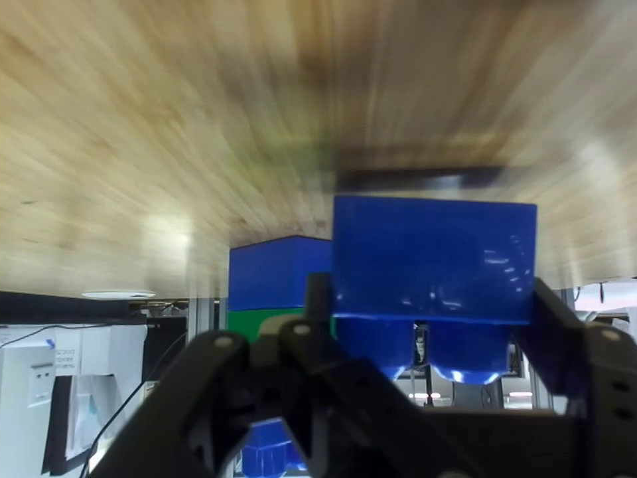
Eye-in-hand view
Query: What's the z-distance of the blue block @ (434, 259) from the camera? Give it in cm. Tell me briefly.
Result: 14.1cm from the camera.
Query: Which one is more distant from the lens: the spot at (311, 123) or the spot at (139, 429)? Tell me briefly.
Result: The spot at (311, 123) is the farther one.
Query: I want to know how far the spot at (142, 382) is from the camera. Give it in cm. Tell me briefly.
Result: Maybe 139.6cm.
